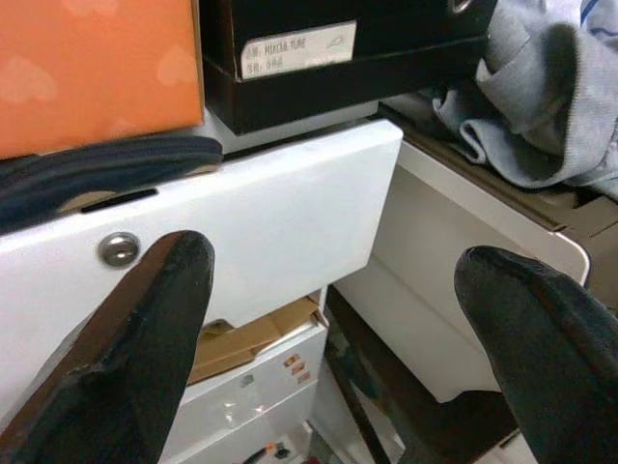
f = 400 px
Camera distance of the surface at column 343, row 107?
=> I'd estimate 0.248 meters.
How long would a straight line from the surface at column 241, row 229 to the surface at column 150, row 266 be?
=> Estimated: 0.184 meters.
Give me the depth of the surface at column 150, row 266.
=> I'd say 0.078 meters.
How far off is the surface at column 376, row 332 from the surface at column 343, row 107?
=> ~0.316 meters
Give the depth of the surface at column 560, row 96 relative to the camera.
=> 0.238 meters.
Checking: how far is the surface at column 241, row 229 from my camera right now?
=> It's about 0.261 meters away.
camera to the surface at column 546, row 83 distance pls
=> Its depth is about 0.235 meters.
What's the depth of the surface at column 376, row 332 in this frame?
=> Somewhere near 0.485 meters.
